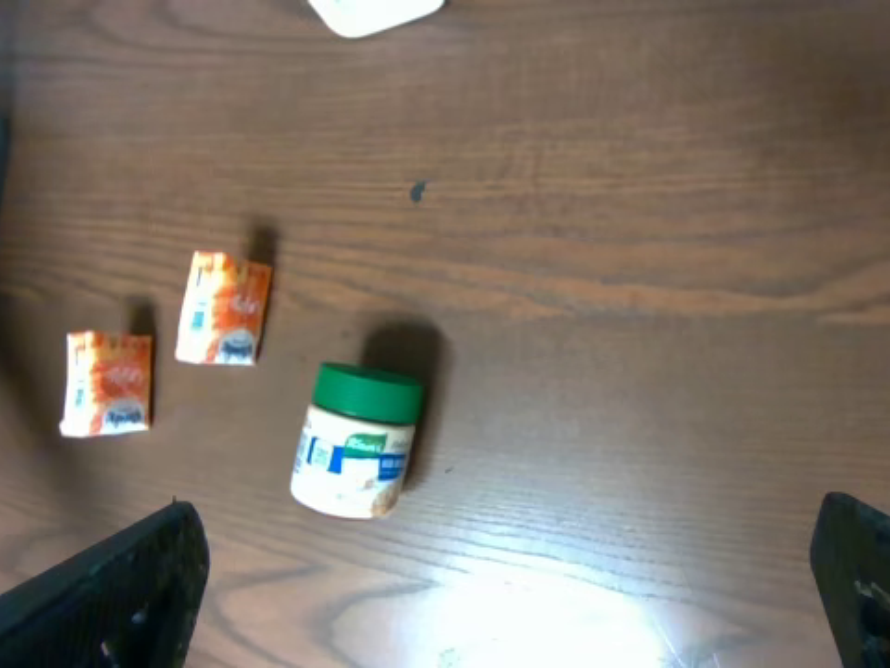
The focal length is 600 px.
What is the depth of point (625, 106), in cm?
38.1
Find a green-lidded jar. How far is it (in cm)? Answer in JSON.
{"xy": [366, 405], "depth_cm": 34.9}
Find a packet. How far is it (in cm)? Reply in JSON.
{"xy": [106, 405], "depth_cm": 43.0}
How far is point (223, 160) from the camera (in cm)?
46.6
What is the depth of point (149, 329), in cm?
47.5
